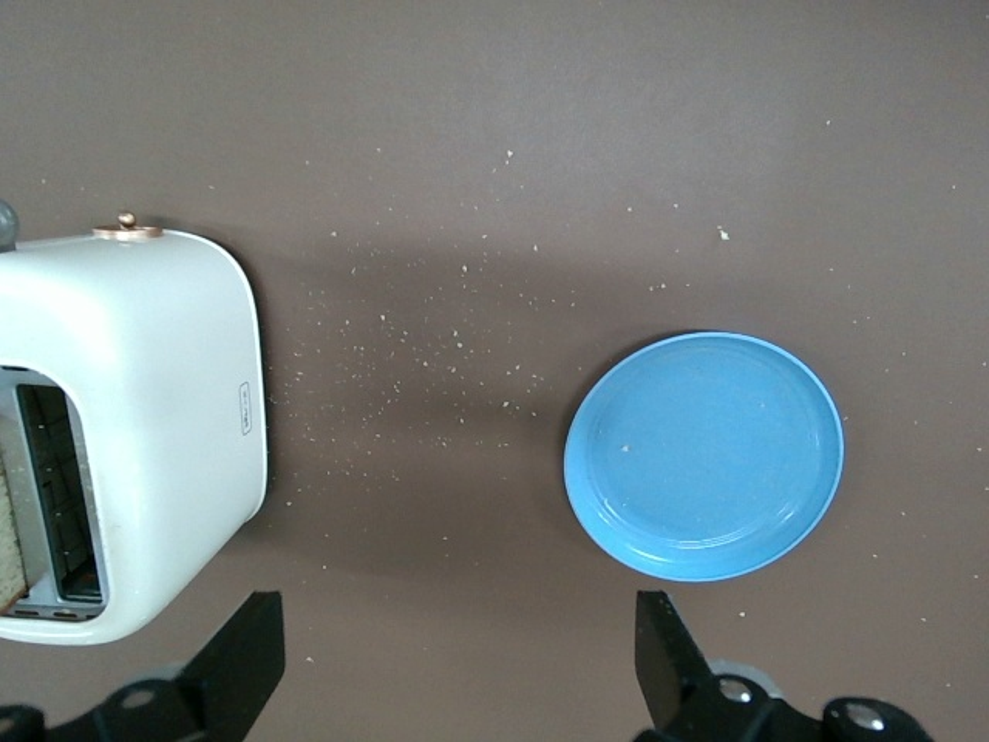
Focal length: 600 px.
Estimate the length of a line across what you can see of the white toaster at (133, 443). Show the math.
Physical size ≈ 24.9 cm
Opposite edges: (133, 220), (133, 631)
Apparent size = 631 - 220 = 411 px
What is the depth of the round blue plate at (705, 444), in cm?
42.9
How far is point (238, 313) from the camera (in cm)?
40.3
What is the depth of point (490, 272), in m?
0.422
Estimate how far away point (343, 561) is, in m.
0.502
